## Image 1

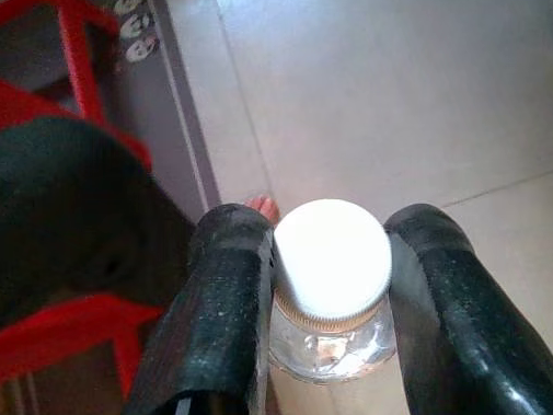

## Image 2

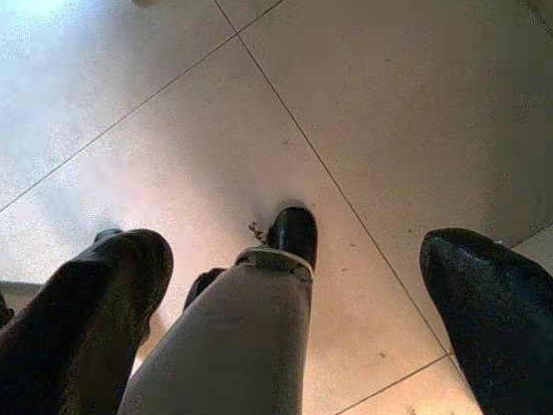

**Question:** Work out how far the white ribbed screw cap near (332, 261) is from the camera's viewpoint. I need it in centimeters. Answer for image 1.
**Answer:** 8.9 cm

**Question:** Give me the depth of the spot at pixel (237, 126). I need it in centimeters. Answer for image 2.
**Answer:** 61.2 cm

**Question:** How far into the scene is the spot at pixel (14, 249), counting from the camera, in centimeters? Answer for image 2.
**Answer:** 68.6 cm

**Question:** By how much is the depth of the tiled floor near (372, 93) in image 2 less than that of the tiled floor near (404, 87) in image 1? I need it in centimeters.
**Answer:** 9.7 cm

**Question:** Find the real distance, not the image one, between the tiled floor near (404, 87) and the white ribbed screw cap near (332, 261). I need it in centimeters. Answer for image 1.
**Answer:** 64.7 cm

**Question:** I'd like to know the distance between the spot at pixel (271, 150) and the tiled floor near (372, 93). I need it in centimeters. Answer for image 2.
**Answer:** 16.8 cm

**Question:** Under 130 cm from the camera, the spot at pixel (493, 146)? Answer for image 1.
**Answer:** Yes

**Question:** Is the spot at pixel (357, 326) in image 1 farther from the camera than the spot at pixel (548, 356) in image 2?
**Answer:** Yes

